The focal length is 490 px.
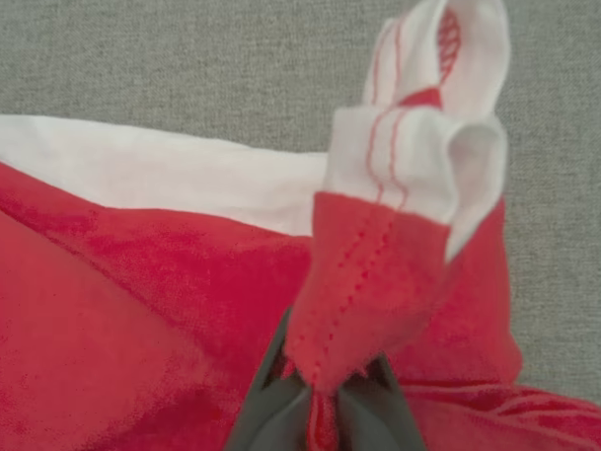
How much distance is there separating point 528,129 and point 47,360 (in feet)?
0.567

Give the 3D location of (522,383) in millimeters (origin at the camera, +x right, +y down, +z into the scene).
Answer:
(71, 51, 150)

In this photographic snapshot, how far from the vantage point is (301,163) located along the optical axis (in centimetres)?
16.7

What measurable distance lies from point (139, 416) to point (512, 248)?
12.9cm

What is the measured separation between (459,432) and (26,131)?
0.582 feet

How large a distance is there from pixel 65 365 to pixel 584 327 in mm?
163

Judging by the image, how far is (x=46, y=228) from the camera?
6.50 inches

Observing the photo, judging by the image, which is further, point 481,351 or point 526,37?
point 526,37

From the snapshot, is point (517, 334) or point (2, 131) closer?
point (517, 334)

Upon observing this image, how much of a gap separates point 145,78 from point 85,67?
2.5 centimetres

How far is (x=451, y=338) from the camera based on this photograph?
150mm

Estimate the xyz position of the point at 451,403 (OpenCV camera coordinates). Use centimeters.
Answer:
(4.7, 5.6, 14.6)

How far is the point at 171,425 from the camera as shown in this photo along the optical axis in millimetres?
143

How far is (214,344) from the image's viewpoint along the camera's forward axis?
150 millimetres

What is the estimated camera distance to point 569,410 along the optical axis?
14.3cm

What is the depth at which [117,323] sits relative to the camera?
0.147m

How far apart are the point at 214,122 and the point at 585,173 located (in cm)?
12.8

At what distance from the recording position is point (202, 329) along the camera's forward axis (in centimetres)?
15.2

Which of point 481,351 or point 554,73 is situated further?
point 554,73

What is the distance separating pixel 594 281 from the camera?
0.155 metres

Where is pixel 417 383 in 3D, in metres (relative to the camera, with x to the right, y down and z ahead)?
(0.037, 0.050, 0.149)
